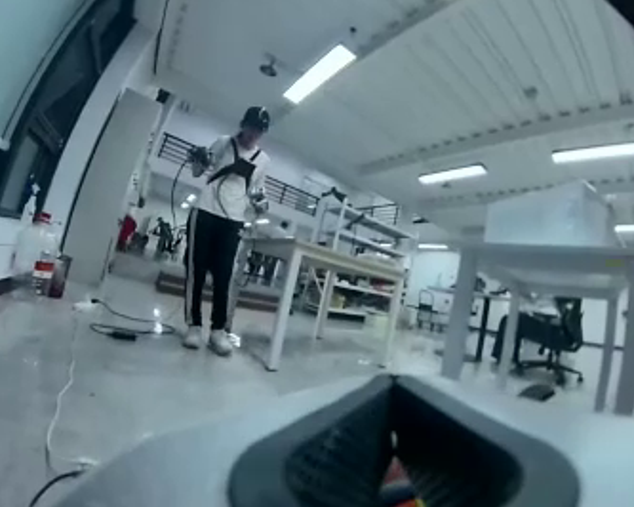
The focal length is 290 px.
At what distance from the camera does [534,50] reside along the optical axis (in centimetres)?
164.8

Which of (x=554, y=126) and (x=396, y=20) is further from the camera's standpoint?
(x=554, y=126)

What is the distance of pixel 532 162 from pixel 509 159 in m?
0.344

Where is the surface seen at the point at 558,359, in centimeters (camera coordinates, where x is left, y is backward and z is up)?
(-214.3, -197.0, -102.6)

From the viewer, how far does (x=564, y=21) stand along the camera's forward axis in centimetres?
126.5

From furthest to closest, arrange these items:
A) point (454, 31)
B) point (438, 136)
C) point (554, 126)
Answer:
point (438, 136), point (554, 126), point (454, 31)

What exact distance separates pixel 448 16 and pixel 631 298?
223.0cm

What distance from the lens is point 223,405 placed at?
1062mm

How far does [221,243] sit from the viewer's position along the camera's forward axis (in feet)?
5.633

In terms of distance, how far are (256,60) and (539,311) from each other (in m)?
3.968

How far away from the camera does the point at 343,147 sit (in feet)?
14.489

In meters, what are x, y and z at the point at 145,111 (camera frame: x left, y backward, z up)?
(1.640, -2.403, 1.270)

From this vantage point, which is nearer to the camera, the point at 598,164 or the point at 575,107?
the point at 575,107

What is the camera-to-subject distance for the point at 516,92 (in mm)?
2187

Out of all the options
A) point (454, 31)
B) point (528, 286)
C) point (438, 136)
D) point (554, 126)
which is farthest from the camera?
point (438, 136)

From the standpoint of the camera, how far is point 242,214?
175.3cm

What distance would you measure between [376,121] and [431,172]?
46.92 inches

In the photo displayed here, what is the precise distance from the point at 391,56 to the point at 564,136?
2.261 meters

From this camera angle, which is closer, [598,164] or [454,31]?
[454,31]

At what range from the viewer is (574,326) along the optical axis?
6.199 feet

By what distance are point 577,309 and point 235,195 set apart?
2.978 metres

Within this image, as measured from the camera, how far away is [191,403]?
3.330ft

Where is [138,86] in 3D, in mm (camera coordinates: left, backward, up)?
(2091, -2810, 1804)
